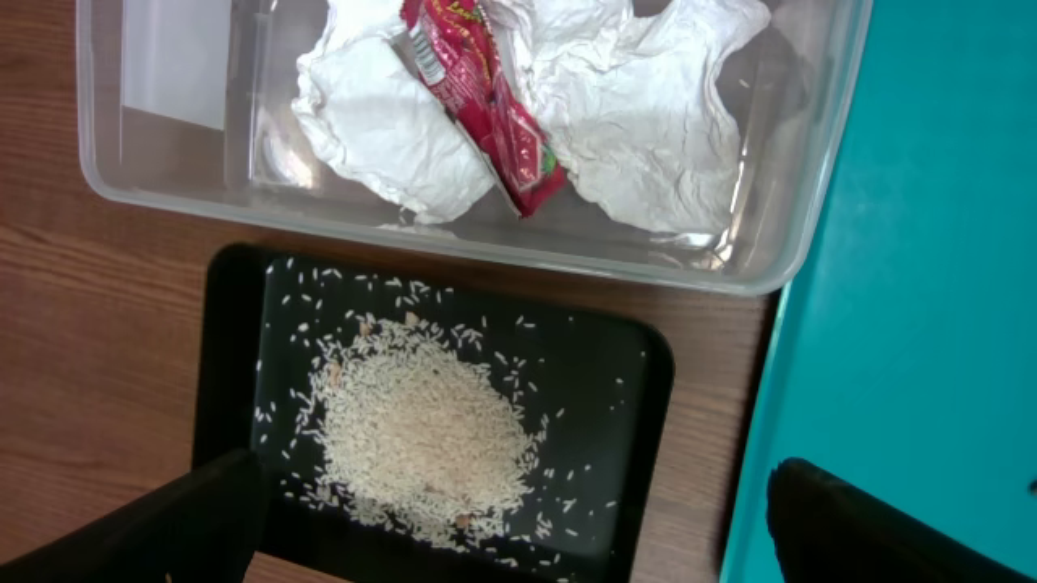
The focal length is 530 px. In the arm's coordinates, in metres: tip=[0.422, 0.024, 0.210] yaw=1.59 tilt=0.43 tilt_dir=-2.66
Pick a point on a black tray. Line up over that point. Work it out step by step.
Black tray: at (595, 348)
Going straight down, the gripper lands at: (591, 324)
Error right in the image ≈ 0.002 m
Error up in the image ≈ -0.014 m
Image right, in the arm's axes = (cos(yaw), sin(yaw)) = (cos(1.59), sin(1.59)) = (-0.019, 1.000)
Image up, in the arm's axes = (-sin(yaw), cos(yaw)) = (-1.000, -0.019)
Move = error right · image right + error up · image up = 0.002 · (-0.019, 1.000) + (-0.014) · (-1.000, -0.019) = (0.014, 0.002) m
New position = tip + move = (0.422, 0.024) + (0.014, 0.002) = (0.436, 0.026) m
Length of the move = √(0.014² + 0.002²) = 0.014 m
Already lined up (within 0.02 m)? 0.014 < 0.02, so yes
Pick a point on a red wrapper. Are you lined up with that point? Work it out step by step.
Red wrapper: at (456, 49)
Going straight down, the gripper lands at: (591, 324)
Error right in the image ≈ -0.069 m
Error up in the image ≈ 0.145 m
Image right, in the arm's axes = (cos(yaw), sin(yaw)) = (cos(1.59), sin(1.59)) = (-0.019, 1.000)
Image up, in the arm's axes = (-sin(yaw), cos(yaw)) = (-1.000, -0.019)
Move = error right · image right + error up · image up = -0.069 · (-0.019, 1.000) + 0.145 · (-1.000, -0.019) = (-0.144, -0.072) m
New position = tip + move = (0.422, 0.024) + (-0.144, -0.072) = (0.278, -0.048) m
Length of the move = √((-0.144)² + (-0.072)²) = 0.161 m
Lined up (within 0.02 m)? 0.161 ≥ 0.02, so no
